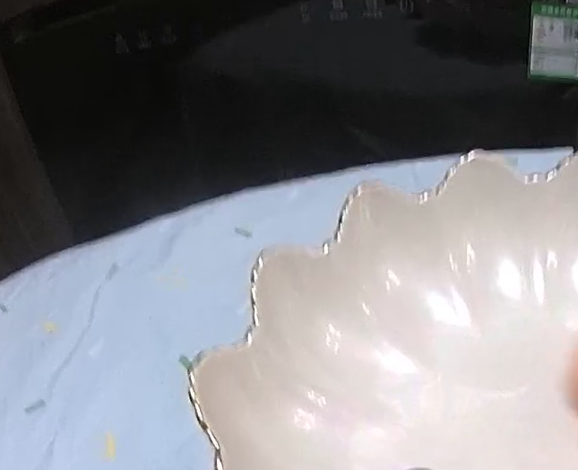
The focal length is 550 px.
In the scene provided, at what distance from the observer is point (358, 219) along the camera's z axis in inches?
10.30

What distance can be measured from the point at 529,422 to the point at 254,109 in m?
0.388

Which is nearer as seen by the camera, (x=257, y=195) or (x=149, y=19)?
(x=257, y=195)

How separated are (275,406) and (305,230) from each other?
168 mm

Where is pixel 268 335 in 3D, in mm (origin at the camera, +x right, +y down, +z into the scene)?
(-9, 41, 225)

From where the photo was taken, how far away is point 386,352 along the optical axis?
24.9 centimetres

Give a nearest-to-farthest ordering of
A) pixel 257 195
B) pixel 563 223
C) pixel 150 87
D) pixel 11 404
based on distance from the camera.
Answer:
pixel 563 223
pixel 11 404
pixel 257 195
pixel 150 87

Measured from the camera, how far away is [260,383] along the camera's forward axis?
0.692 ft

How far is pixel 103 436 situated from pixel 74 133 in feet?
1.379

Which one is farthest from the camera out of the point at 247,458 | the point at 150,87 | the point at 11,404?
the point at 150,87

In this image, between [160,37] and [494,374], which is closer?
[494,374]

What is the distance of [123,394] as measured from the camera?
0.932ft

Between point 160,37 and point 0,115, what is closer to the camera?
point 160,37

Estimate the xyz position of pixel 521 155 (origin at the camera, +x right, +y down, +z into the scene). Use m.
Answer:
(0.162, -0.062, 0.370)

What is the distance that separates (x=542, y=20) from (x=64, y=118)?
1.596 feet

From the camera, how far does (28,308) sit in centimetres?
36.7

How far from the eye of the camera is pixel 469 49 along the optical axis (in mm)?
415

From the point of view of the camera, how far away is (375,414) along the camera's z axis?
229mm

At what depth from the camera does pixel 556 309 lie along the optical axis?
9.81 inches

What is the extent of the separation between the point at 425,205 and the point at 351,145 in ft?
0.822

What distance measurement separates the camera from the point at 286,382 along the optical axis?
0.719 ft

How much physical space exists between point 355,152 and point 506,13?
19.1 cm

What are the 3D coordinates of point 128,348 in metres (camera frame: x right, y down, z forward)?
(-0.096, 0.062, 0.311)
